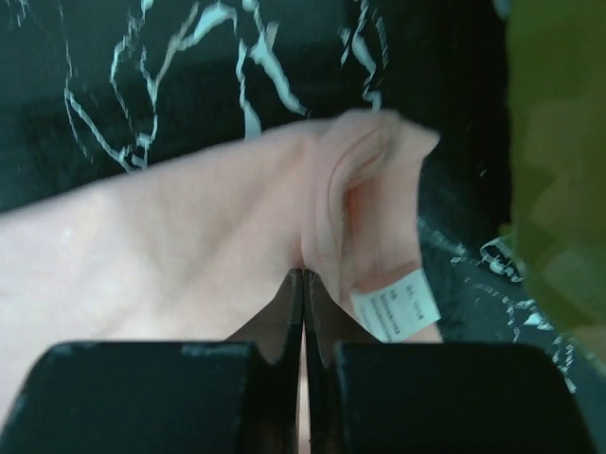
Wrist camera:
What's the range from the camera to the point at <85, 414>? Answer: Around 3.1cm
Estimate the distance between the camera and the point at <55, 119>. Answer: Around 13.9cm
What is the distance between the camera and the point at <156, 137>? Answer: Around 14.1cm
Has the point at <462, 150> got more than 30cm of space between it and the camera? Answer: No
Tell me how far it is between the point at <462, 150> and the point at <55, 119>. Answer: Around 15.7cm
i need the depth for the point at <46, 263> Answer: Around 14.9cm
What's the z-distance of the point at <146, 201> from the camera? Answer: Around 14.3cm
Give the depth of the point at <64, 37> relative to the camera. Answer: Around 13.1cm
